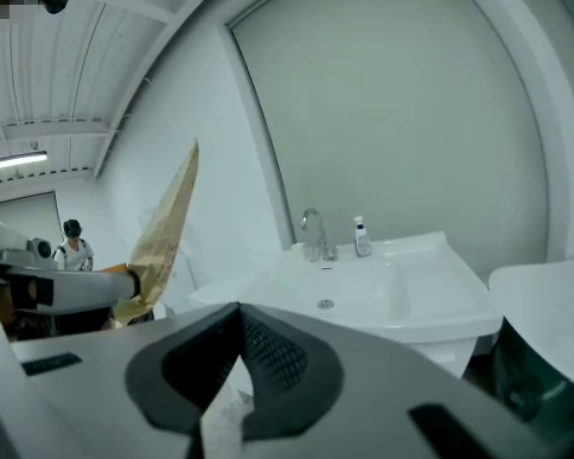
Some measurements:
The surface at x=242, y=235 sits deeper in the scene than the surface at x=338, y=294, by 34.3 centimeters.
In this image, the depth of the surface at x=210, y=57 is roughly 84.3 centimeters.
The camera's distance to the surface at x=221, y=183 comes out to 107.5 centimeters.
